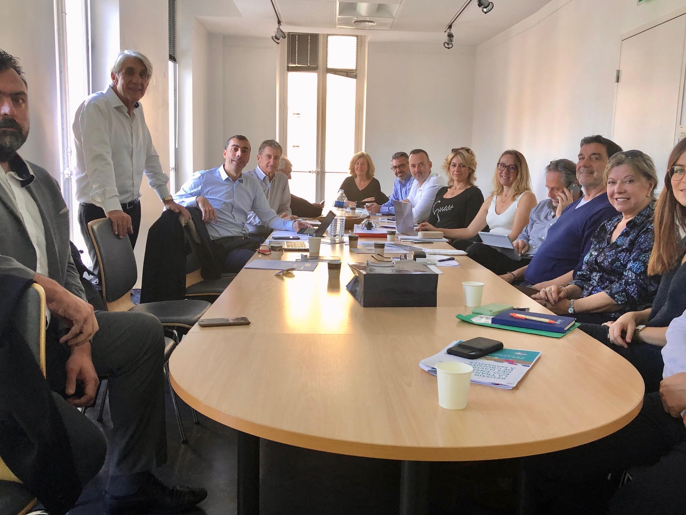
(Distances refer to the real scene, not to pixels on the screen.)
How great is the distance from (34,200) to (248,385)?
1.22 m

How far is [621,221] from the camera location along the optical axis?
8.72 feet

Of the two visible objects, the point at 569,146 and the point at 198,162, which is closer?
the point at 569,146

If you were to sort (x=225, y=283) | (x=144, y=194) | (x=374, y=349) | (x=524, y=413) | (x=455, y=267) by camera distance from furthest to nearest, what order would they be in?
1. (x=144, y=194)
2. (x=225, y=283)
3. (x=455, y=267)
4. (x=374, y=349)
5. (x=524, y=413)

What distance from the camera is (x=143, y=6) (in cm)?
568

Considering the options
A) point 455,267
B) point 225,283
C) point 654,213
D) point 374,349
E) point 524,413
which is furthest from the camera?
point 225,283

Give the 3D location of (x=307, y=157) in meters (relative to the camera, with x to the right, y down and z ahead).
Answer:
(-0.61, -1.69, 9.88)

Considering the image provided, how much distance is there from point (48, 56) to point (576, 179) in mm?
3654

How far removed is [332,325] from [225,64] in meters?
8.48

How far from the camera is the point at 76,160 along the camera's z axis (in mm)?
3565

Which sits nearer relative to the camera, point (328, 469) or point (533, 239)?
point (328, 469)

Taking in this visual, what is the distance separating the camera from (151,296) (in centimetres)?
314

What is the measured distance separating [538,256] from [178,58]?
6308 mm

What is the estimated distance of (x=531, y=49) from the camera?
23.6 feet

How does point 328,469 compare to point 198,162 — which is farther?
point 198,162

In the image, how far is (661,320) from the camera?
6.34ft

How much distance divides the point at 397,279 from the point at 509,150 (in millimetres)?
2835

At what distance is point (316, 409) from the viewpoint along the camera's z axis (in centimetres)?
115

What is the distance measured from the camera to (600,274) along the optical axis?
264 cm

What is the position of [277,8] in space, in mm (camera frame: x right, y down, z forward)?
(-825, -3129, 7320)

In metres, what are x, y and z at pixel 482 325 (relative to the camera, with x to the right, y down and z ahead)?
(0.43, 0.21, 1.76)

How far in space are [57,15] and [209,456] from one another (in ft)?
11.1

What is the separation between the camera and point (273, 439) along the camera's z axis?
1062mm
